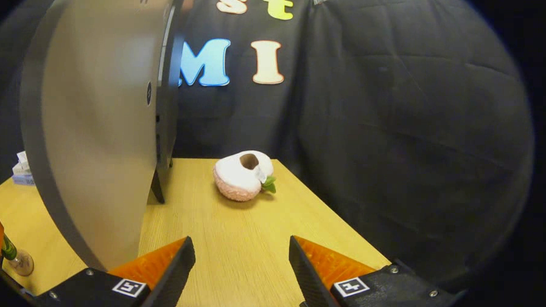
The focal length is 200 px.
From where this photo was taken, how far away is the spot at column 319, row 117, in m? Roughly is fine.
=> Estimated at 0.97 m.
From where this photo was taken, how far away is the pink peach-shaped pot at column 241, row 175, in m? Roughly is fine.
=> It's 0.47 m away.
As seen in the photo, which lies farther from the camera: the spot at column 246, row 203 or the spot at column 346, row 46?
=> My answer is the spot at column 346, row 46.
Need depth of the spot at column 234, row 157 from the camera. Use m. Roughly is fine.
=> That's 0.52 m.
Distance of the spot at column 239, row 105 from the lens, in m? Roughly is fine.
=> It's 0.88 m away.
